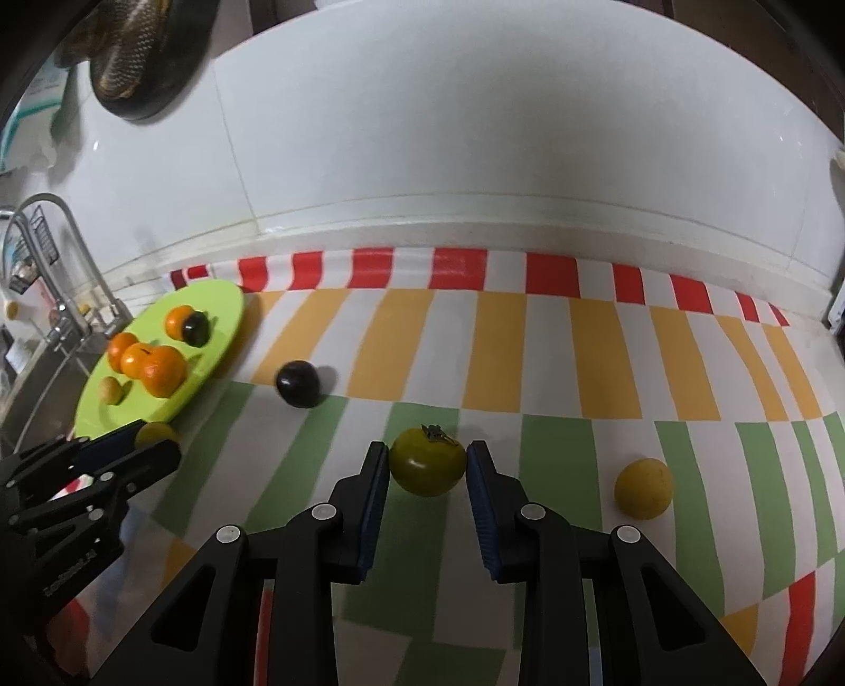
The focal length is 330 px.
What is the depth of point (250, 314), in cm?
26.0
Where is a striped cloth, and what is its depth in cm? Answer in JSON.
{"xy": [582, 368], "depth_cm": 18.0}
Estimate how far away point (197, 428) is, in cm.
17.7
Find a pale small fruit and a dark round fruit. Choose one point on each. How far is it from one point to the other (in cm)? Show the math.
Pale small fruit: at (644, 492), depth: about 10.6 cm
Dark round fruit: at (297, 382), depth: about 17.0 cm
Offset across the image: about 16.7 cm
Depth offset = 17.0 - 10.6 = 6.4 cm
Total distance = sqrt(offset across the image^2 + depth offset^2) = sqrt(16.7^2 + 6.4^2) = 17.9 cm
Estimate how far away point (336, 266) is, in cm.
27.3
